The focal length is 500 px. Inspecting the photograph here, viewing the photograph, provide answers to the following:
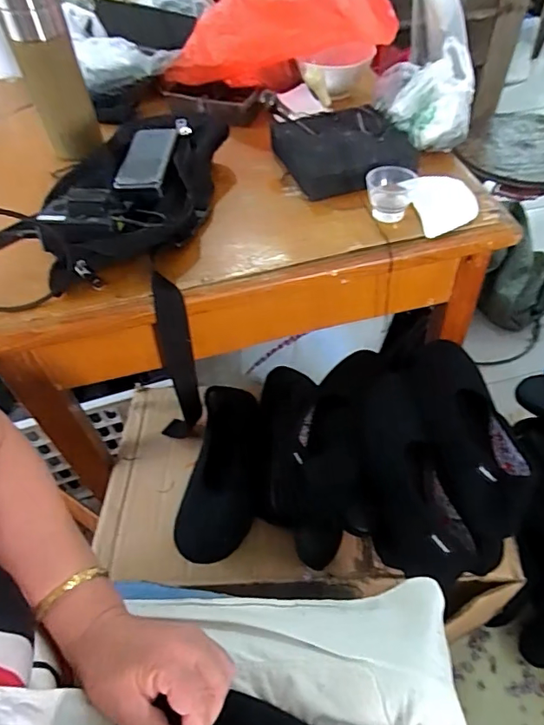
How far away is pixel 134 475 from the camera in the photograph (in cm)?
73.8

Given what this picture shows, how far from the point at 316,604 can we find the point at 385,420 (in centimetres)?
22.9

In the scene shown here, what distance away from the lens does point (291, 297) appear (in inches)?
22.62

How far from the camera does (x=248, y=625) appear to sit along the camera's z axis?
17.03 inches

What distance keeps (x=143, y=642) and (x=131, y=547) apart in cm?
32.0

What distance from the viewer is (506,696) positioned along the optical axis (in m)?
0.725

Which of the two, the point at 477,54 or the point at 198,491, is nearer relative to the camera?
the point at 198,491

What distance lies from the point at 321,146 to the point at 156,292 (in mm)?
292

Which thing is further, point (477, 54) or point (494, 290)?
point (494, 290)

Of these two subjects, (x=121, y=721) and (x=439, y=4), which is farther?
(x=439, y=4)

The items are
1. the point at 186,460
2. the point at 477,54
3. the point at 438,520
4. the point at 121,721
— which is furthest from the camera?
the point at 477,54

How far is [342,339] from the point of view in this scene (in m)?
1.107

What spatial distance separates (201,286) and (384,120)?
345 millimetres

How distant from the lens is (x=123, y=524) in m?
0.691

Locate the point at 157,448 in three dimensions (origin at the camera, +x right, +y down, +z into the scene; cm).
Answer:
(-16.9, 13.1, 75.8)

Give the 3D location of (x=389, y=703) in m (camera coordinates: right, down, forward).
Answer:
(0.094, 0.275, 0.375)

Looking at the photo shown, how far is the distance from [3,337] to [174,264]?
184mm

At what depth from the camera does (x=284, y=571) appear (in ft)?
2.065

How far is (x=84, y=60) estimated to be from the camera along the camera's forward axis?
31.74 inches

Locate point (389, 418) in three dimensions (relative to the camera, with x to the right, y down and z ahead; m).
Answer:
(0.143, 0.068, 0.591)

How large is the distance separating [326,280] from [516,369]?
776mm

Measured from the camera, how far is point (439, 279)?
0.626 m

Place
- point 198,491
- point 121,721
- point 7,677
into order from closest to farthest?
point 7,677
point 121,721
point 198,491
